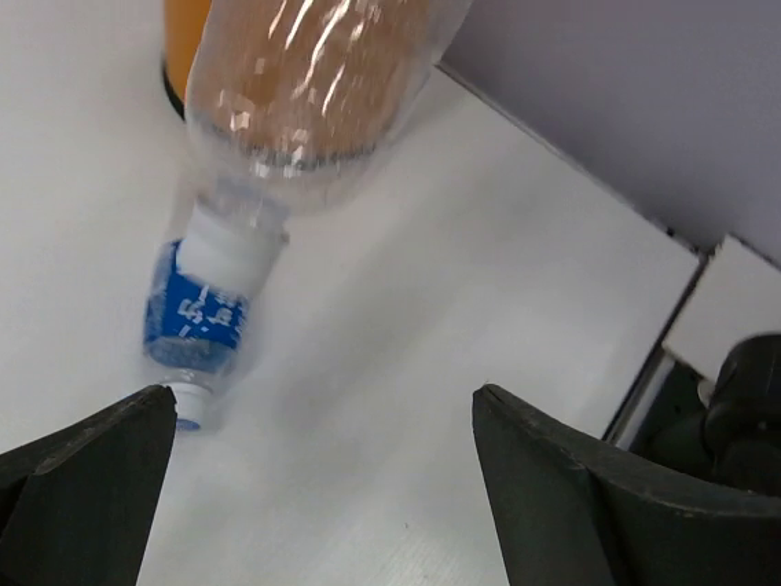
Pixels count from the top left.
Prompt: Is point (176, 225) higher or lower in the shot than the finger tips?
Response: Point (176, 225) is higher in the shot.

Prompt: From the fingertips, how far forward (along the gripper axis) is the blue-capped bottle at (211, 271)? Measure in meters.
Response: Around 0.156 meters to go.

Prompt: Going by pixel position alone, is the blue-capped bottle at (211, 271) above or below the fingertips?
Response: The blue-capped bottle at (211, 271) appears above the fingertips in the frame.

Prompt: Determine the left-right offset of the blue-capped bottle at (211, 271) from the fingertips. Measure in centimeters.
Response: Roughly 7.5 centimeters left for the blue-capped bottle at (211, 271).

